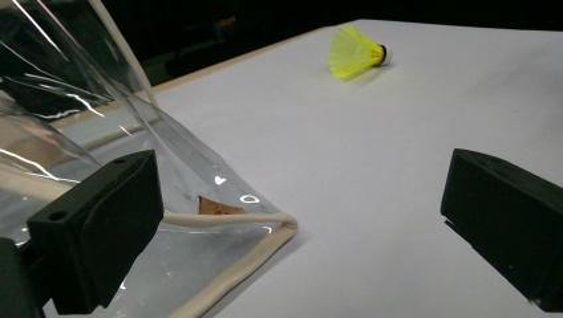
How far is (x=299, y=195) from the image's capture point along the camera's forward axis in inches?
8.05

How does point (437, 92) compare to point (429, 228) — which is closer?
point (429, 228)

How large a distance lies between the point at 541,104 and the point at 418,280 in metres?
0.249

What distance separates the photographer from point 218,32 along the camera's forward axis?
1.507 m

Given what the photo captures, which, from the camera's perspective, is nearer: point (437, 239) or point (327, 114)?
point (437, 239)

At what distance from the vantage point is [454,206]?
7.2 centimetres

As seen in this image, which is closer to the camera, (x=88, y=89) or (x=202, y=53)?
(x=88, y=89)

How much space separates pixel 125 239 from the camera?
73 mm

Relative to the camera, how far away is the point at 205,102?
1.184 ft

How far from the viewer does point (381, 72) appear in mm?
382

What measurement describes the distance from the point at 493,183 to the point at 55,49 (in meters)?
0.324

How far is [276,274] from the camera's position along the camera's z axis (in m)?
0.155

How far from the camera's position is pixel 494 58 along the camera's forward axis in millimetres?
377

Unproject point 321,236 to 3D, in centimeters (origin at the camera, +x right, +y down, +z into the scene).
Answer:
(2.5, 4.7, 17.3)

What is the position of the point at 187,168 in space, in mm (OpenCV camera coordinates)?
(-78, 9, 241)

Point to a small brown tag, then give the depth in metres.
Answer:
[217, 206], 0.169 metres

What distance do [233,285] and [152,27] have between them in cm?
142.1

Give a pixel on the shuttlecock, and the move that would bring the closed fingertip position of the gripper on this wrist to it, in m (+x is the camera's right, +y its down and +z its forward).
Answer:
(356, 51), offset (0.087, -0.144, 0.253)

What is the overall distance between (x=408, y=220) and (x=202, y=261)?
126 millimetres
